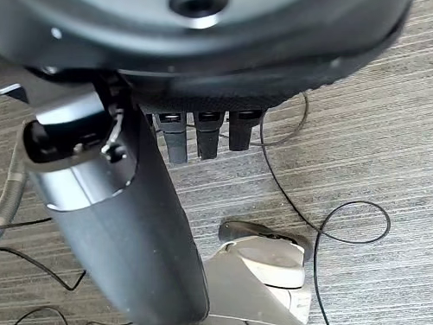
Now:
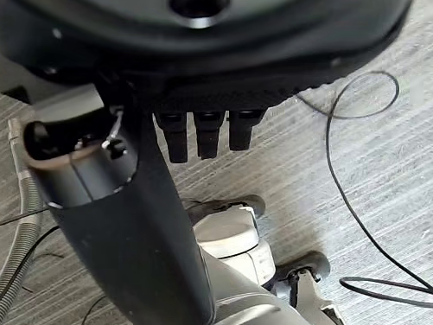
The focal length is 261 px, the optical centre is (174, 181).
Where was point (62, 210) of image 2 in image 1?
on the gripper
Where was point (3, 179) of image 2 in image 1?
[2, 168]
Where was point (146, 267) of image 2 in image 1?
on the gripper
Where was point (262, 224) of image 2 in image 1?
hidden
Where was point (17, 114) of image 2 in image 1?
hidden
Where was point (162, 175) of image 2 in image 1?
on the gripper
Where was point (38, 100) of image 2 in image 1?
on the gripper
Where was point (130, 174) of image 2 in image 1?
moved
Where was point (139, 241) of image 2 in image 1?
on the gripper
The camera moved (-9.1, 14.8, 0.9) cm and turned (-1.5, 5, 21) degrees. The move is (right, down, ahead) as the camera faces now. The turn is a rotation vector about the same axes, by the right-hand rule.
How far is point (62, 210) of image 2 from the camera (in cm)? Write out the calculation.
Same point in image 1: it moves with the camera, so can't triangulate
Estimated depth ≈ 7.1 cm
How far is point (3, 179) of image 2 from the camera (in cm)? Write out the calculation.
Same point in image 1: (2, 168)
Lens distortion: small
With the camera's turn undone = (2, 168) rotated by (1.5, -5, -21) degrees = (-26, 231)
Shift in y = 231 - 179 = 52 px
Pixels from centre = 231 - 181 = 50 px
Depth = (focal length × move down - pixels from centre × move ahead) / shift = (261 × 14.8 - 50 × 0.9) / 52 = (3862.8 - 45) / 52 = 3817.8 / 52 = 73.4 cm
